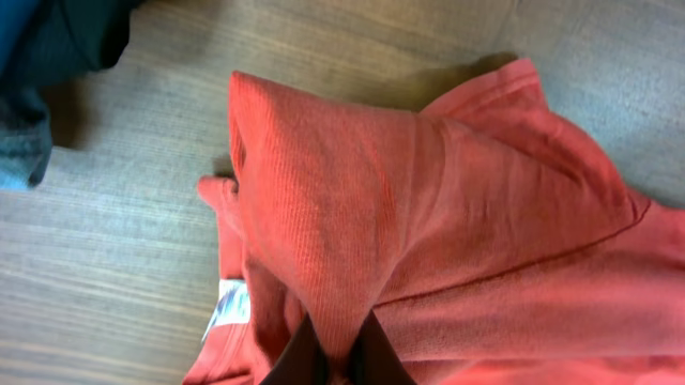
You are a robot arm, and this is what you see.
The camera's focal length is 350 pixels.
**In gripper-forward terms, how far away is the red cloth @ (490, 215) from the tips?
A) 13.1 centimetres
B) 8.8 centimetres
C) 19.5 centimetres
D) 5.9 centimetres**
B

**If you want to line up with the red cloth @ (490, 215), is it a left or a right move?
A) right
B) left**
A

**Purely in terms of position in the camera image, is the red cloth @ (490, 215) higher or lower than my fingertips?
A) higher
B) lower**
A

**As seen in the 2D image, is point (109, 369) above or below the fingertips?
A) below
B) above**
A

